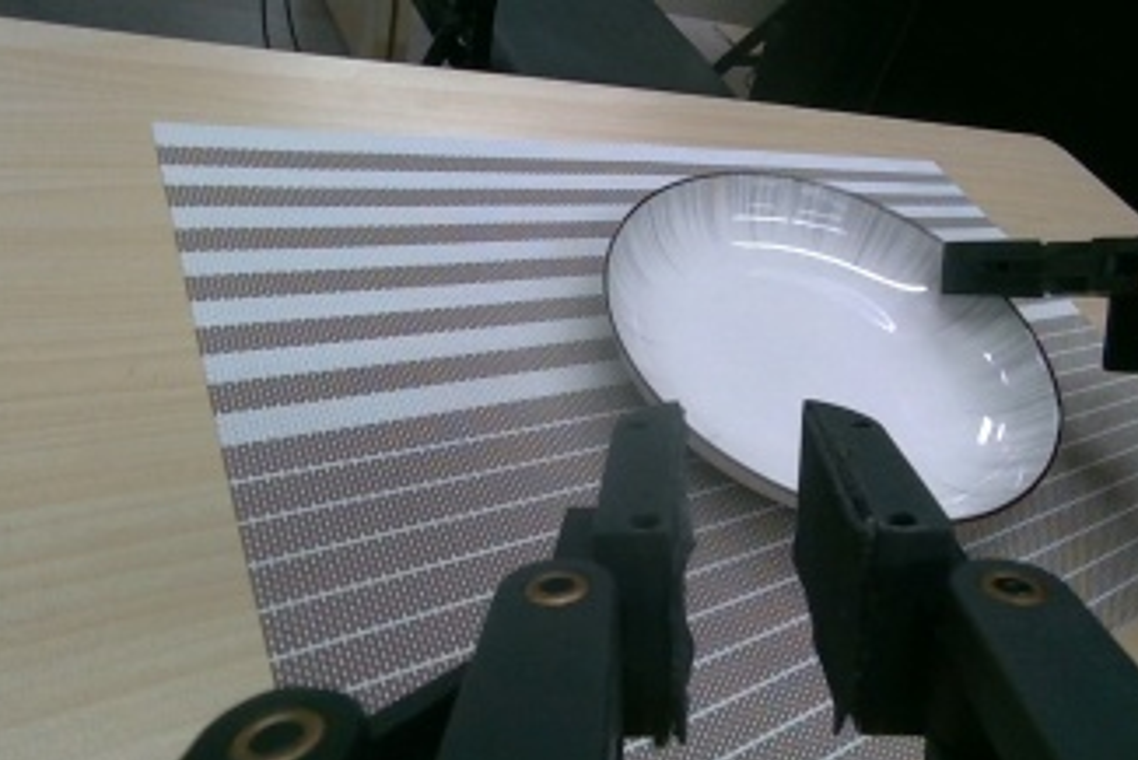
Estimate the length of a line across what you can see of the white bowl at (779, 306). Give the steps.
Physical size ≈ 17.9 cm
Opposite edges: (615, 246), (1047, 462)
Size in the image = √((1047 − 615)² + (462 − 246)²) = 483 px
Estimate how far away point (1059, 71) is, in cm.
126.8
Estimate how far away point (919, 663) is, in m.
0.079
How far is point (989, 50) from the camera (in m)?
1.351
